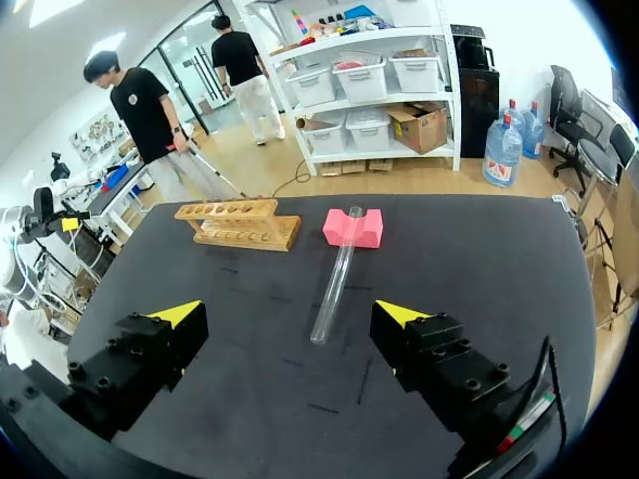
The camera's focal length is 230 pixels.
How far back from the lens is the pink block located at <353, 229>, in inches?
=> 13.1 in
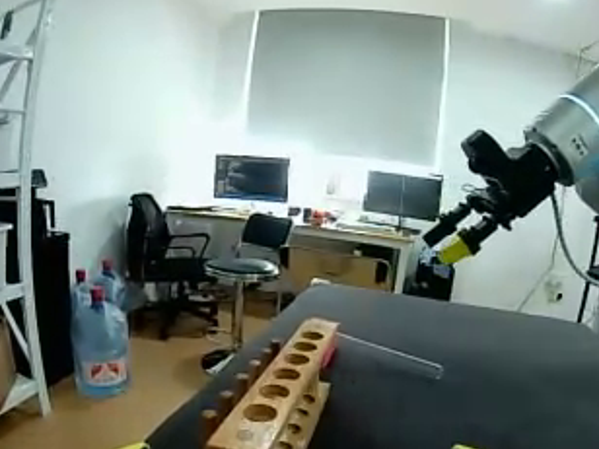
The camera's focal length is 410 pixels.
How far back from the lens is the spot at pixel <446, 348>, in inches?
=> 24.1 in
